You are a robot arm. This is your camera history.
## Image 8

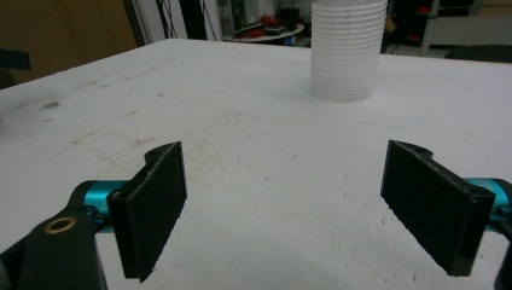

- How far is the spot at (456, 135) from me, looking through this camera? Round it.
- Approximately 21 cm.
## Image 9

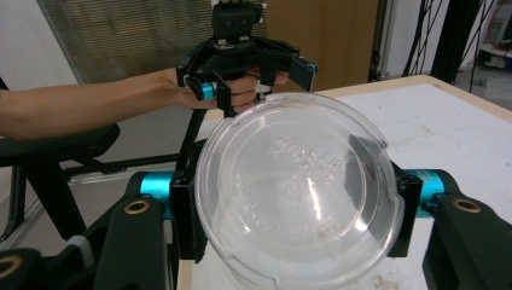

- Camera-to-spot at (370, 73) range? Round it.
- Approximately 205 cm.
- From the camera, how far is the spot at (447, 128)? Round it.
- Approximately 42 cm.
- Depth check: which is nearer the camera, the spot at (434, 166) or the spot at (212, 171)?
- The spot at (212, 171).
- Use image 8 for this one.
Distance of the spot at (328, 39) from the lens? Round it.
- Approximately 25 cm.
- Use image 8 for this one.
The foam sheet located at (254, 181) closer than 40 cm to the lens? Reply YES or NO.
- YES.
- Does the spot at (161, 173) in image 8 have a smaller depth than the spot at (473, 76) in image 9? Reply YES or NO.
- YES.
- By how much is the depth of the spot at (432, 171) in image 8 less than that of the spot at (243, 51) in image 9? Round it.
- 21 cm.
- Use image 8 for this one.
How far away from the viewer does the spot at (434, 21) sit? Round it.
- Approximately 141 cm.
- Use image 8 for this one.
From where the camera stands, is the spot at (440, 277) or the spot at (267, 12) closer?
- The spot at (440, 277).
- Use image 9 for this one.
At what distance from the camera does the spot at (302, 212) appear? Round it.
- Approximately 9 cm.
